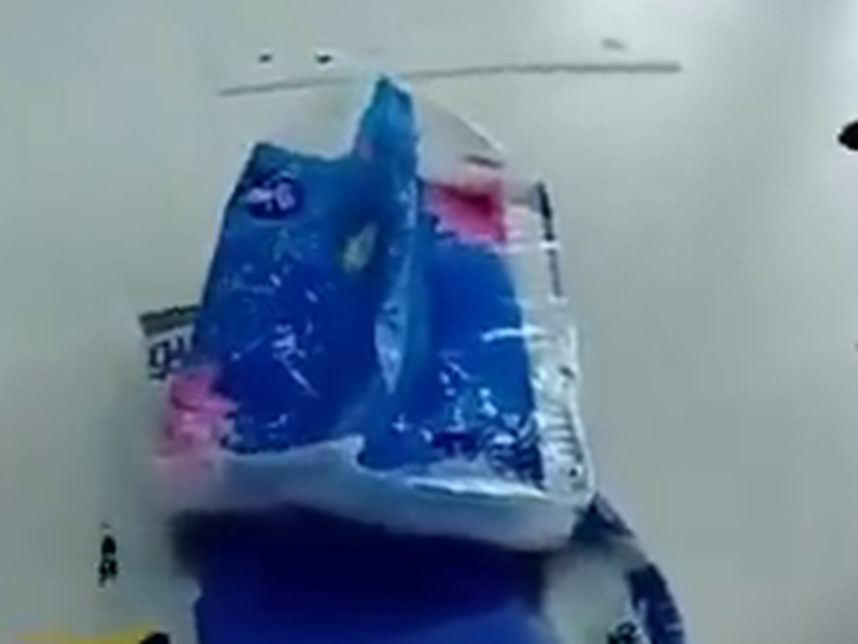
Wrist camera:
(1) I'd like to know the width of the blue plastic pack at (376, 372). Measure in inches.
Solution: 4.1 in.
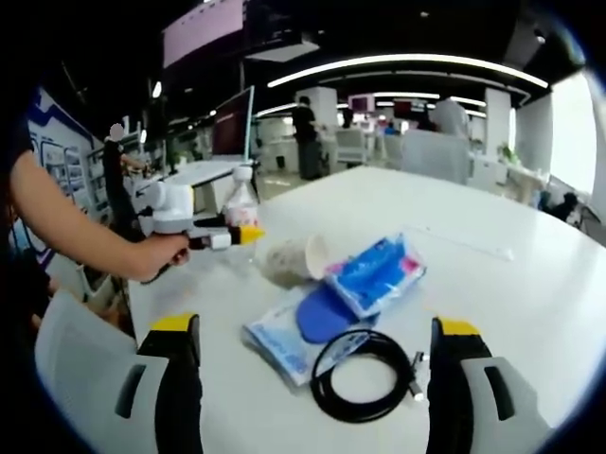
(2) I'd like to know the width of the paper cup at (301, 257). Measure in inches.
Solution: 2.0 in.
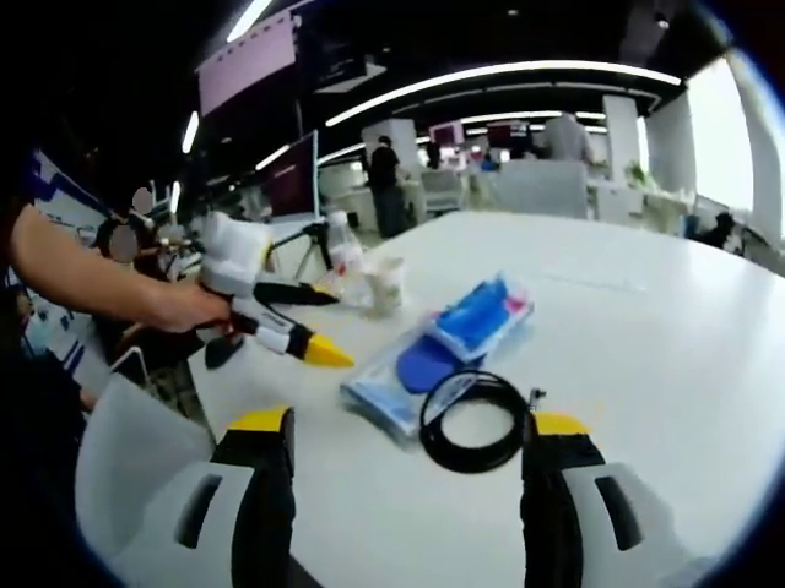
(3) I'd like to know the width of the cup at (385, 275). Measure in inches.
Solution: 2.1 in.
